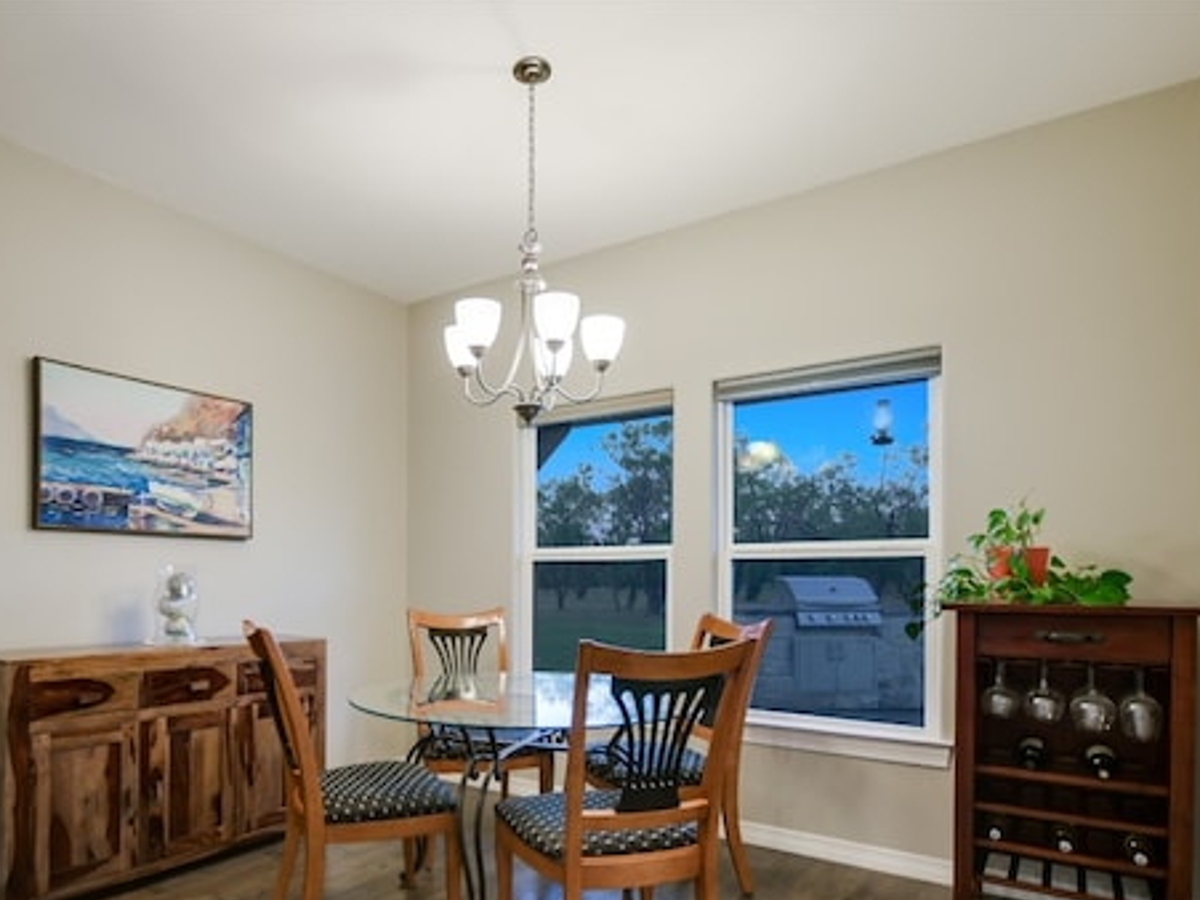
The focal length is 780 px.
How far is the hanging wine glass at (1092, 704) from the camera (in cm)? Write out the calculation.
Opposite edges: (1091, 665), (1091, 734)
Real size ≈ 20.5 cm
Size in the image = 734 − 665 = 69 px
Distance from the camera = focal length × real size ÷ size in the image = 780 × 20.5 ÷ 69 = 231.7 cm
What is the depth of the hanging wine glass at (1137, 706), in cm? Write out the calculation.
Opposite edges: (1140, 669), (1140, 743)
Real size ≈ 21.0 cm
Size in the image = 743 − 669 = 74 px
Distance from the camera = focal length × real size ÷ size in the image = 780 × 21.0 ÷ 74 = 221.4 cm
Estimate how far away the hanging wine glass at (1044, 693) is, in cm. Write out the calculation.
Opposite edges: (1044, 662), (1044, 724)
Real size ≈ 18.9 cm
Size in the image = 724 − 662 = 62 px
Distance from the camera = focal length × real size ÷ size in the image = 780 × 18.9 ÷ 62 = 237.8 cm
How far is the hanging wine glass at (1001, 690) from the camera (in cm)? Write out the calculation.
Opposite edges: (1000, 660), (1000, 719)
Real size ≈ 18.7 cm
Size in the image = 719 − 660 = 59 px
Distance from the camera = focal length × real size ÷ size in the image = 780 × 18.7 ÷ 59 = 247.2 cm
